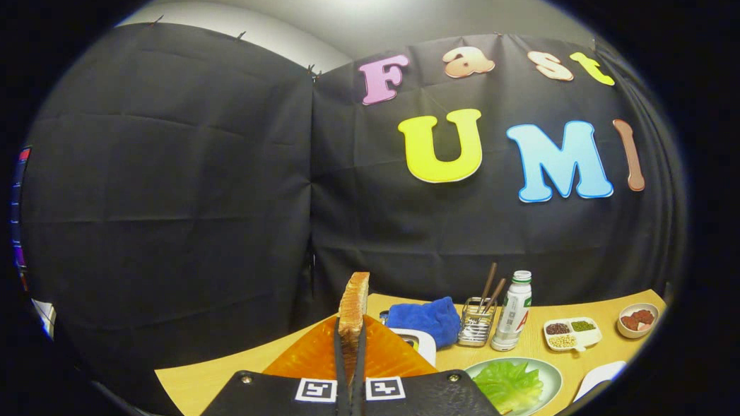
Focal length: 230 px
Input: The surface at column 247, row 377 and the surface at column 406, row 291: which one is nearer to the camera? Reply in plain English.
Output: That's the surface at column 247, row 377.
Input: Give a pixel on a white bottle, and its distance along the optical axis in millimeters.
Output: column 514, row 311, 337 millimeters
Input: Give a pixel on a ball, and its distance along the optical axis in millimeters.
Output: I don't see the ball anywhere in the frame.
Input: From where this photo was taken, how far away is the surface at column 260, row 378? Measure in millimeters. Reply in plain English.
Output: The depth is 52 millimeters.
